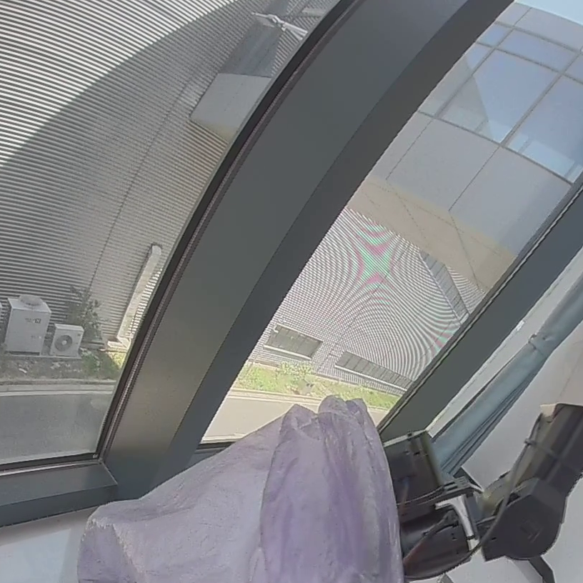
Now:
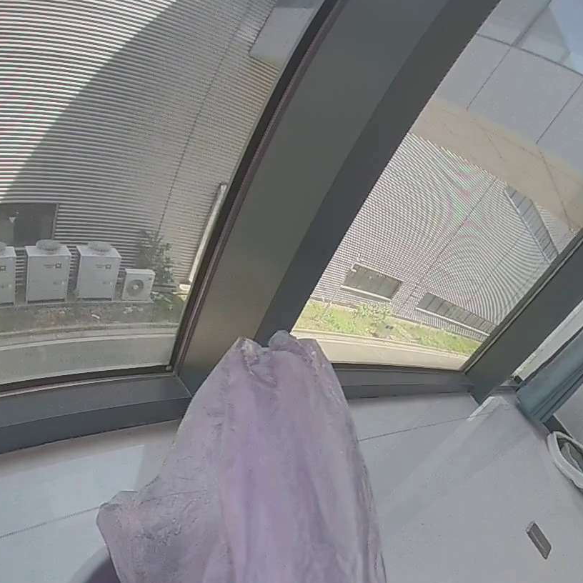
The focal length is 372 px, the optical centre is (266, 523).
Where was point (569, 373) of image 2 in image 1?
[473, 429]
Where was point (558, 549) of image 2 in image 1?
out of view
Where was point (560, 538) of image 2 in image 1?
out of view
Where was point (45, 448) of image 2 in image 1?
out of view
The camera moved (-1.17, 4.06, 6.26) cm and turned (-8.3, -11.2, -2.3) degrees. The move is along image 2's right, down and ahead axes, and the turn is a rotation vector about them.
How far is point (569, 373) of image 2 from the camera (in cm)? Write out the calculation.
Match in image 1: (473, 429)
Lens distortion: too large to triangulate
Depth ≈ 162.7 cm
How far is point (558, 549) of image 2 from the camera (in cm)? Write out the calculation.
Match in image 1: out of view, so can't triangulate
Depth ≈ 114.4 cm
